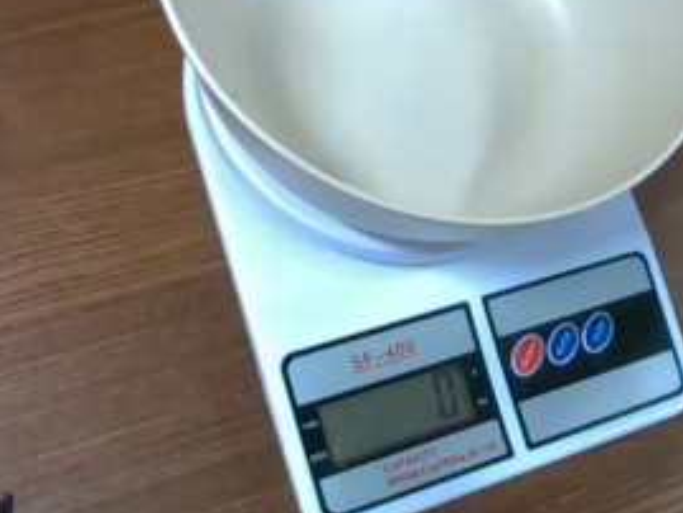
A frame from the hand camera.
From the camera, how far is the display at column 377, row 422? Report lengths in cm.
approximately 27.1 cm
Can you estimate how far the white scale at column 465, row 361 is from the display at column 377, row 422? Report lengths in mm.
approximately 37 mm
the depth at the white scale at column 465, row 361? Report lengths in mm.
approximately 283 mm
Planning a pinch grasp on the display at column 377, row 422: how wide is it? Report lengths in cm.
approximately 2.1 cm
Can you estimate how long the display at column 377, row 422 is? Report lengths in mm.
approximately 49 mm
